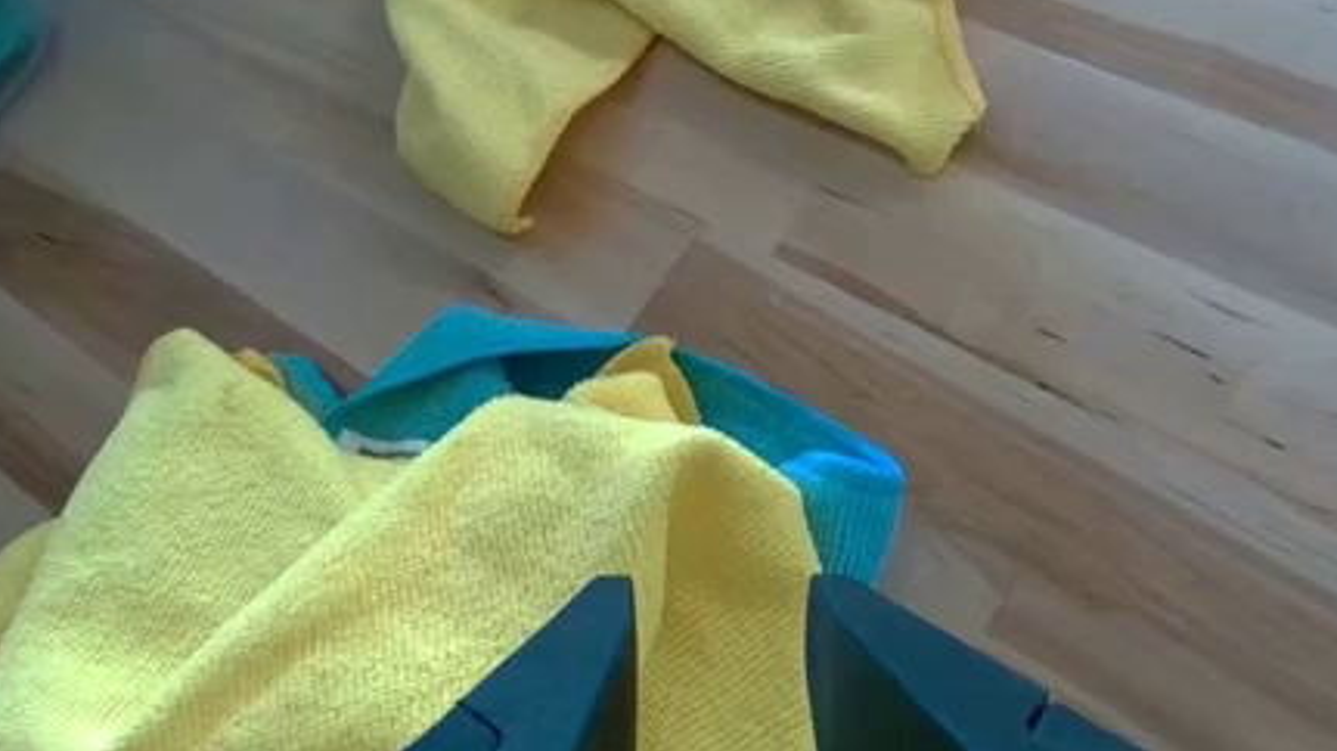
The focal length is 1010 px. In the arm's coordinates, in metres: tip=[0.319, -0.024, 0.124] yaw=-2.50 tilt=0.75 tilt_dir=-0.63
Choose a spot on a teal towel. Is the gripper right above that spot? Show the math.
Teal towel: at (823, 476)
Where the gripper would land: (843, 721)
Error right in the image ≈ 0.001 m
Error up in the image ≈ 0.051 m
Image right, in the arm's axes = (cos(yaw), sin(yaw)) = (cos(-2.50), sin(-2.50)) = (-0.801, -0.598)
Image up, in the arm's axes = (-sin(yaw), cos(yaw)) = (0.598, -0.801)
Move = error right · image right + error up · image up = 0.001 · (-0.801, -0.598) + 0.051 · (0.598, -0.801) = (0.030, -0.041) m
New position = tip + move = (0.319, -0.024) + (0.030, -0.041) = (0.349, -0.065) m
Distance to move = √(0.030² + (-0.041)²) = 0.051 m
Lined up (within 0.02 m)? 0.051 ≥ 0.02, so no
